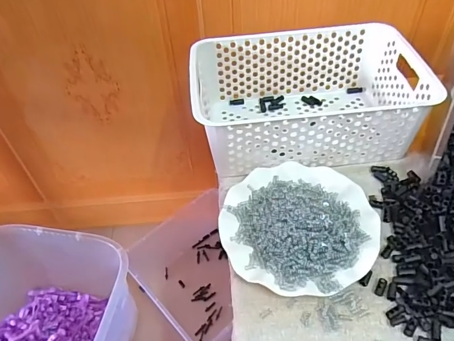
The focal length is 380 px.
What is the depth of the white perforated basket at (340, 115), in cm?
55.5
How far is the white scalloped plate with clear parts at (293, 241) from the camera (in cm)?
45.5
